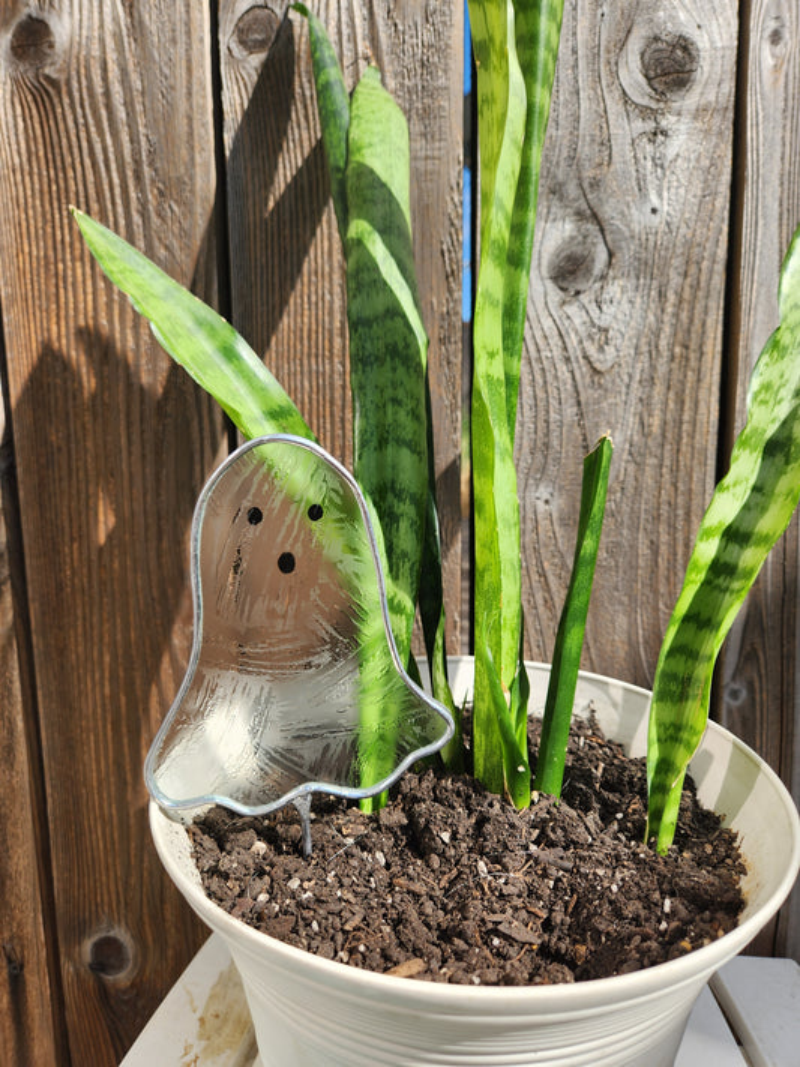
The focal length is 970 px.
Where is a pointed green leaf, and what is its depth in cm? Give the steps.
Location: (386, 342)
Edges: (372, 68), (404, 658)
Span in the image = √((404 − 372)² + (658 − 68)²) = 591 px
True span ≈ 26.4 cm
Distance from the camera = focal length × true span / span in the image = 970 × 26.4 / 591 = 43.3 cm
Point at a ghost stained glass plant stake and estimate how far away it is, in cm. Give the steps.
Location: (287, 646)
Edges: (287, 435), (305, 850)
Span in the image = √((305 − 287)² + (850 − 435)²) = 415 px
True span ≈ 16.9 cm
Distance from the camera = focal length × true span / span in the image = 970 × 16.9 / 415 = 39.5 cm
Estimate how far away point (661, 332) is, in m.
0.568
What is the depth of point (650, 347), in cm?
57.1
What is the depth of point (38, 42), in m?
0.564
